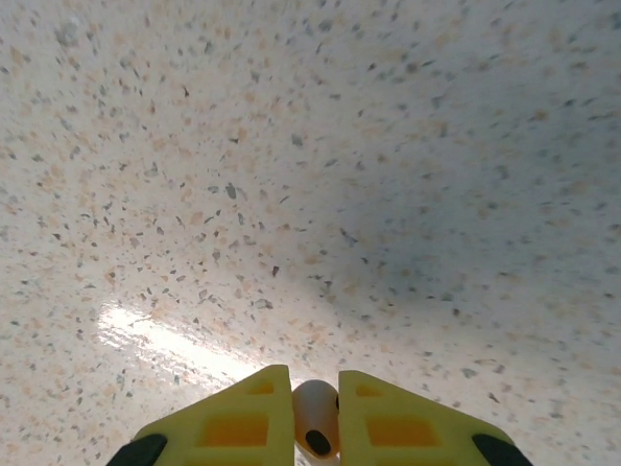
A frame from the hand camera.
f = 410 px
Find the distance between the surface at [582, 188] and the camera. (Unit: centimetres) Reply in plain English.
The z-distance from the camera to the surface at [582, 188] is 12.3 cm.
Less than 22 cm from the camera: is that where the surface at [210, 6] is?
Yes
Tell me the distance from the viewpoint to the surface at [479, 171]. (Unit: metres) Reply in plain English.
The z-distance from the camera to the surface at [479, 171] is 0.125 m.
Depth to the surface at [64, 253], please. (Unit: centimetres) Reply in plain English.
The distance between the lens and the surface at [64, 253] is 13.9 cm.
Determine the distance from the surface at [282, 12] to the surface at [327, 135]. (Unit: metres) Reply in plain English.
In the real scene, the surface at [282, 12] and the surface at [327, 135] are separated by 0.039 m, point to point.
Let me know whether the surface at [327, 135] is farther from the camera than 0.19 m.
No
